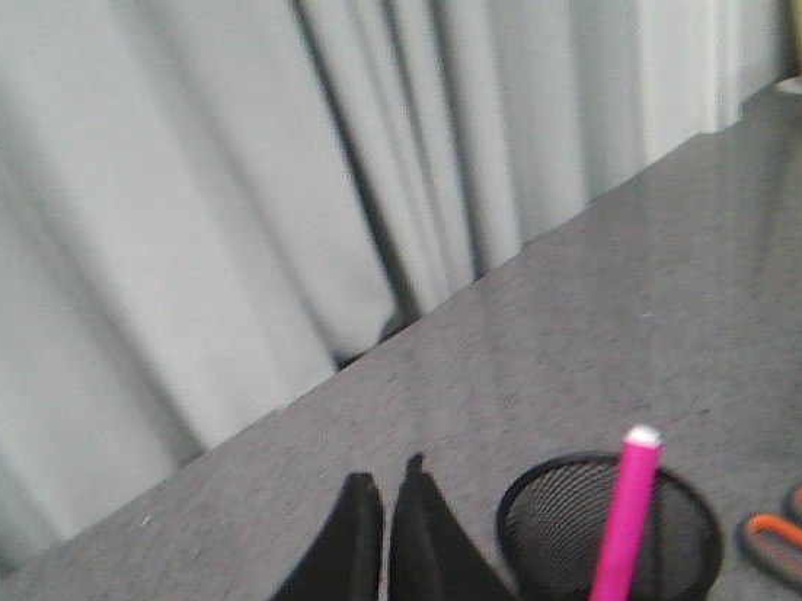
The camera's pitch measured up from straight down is 60 deg.
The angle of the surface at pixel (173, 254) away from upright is 4 deg.
